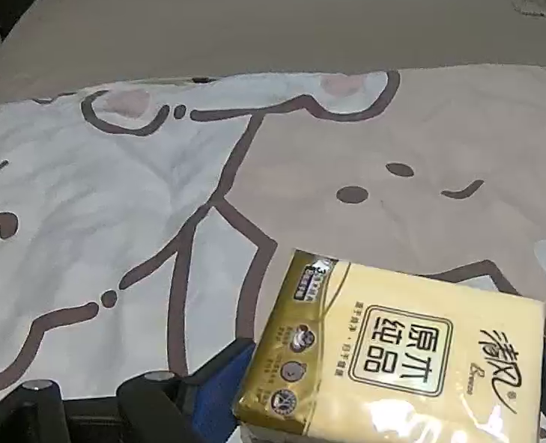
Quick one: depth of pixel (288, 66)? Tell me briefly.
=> 568 mm, roughly.
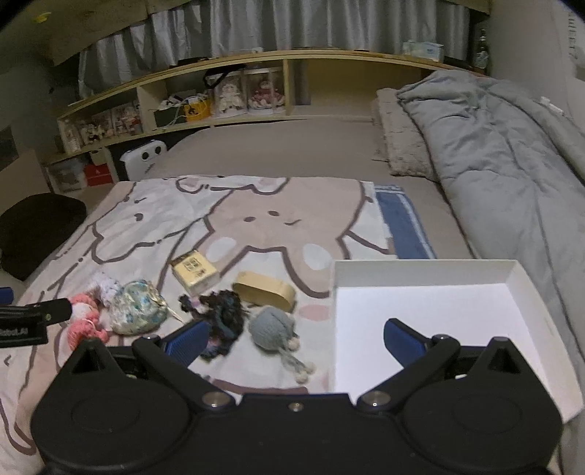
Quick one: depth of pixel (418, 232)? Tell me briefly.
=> 481 mm, roughly.
